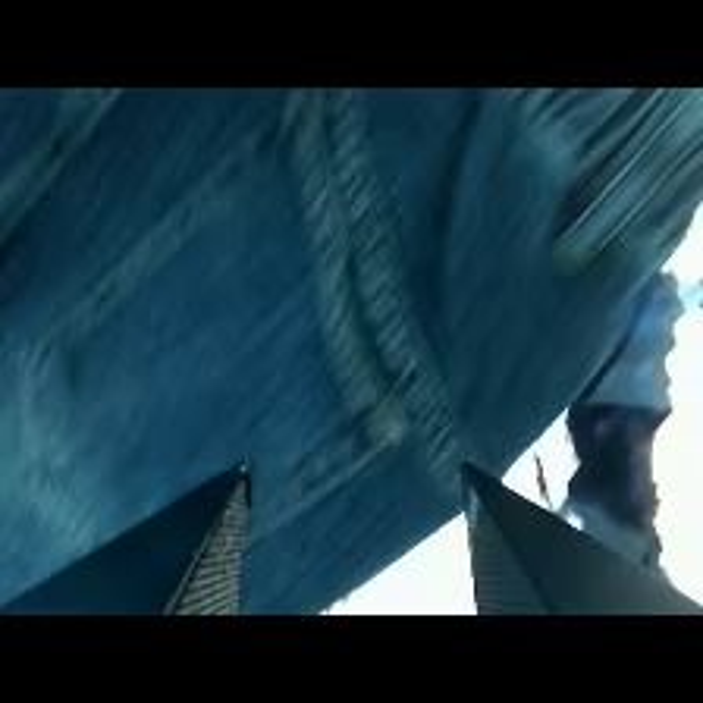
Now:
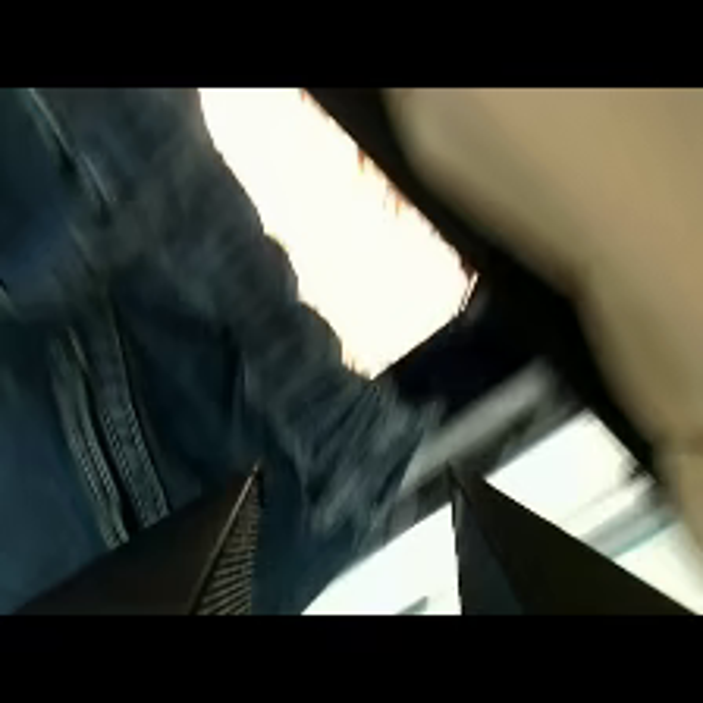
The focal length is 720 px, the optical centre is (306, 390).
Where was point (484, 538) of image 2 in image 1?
on the gripper
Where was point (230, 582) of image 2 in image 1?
on the gripper
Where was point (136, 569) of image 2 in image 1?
on the gripper
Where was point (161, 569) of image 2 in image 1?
on the gripper
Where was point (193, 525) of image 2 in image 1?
on the gripper
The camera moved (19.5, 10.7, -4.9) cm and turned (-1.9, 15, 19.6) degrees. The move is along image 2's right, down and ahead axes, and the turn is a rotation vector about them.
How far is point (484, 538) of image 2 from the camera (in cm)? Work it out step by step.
Match in image 1: it moves with the camera, so can't triangulate
Depth by eye ≈ 15.2 cm
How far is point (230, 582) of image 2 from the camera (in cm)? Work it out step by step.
Match in image 1: it moves with the camera, so can't triangulate
Depth by eye ≈ 15.1 cm
